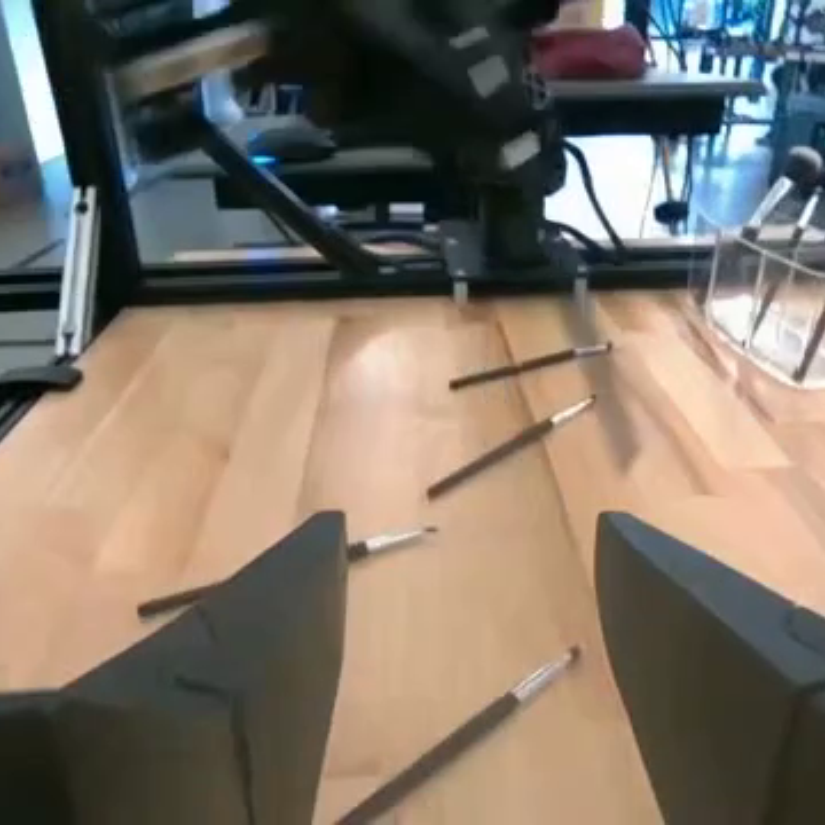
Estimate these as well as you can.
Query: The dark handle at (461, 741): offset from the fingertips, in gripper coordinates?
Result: 0.9 centimeters to the right, 14.3 centimeters down, 10.9 centimeters forward.
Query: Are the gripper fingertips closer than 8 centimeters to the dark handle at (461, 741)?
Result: No.
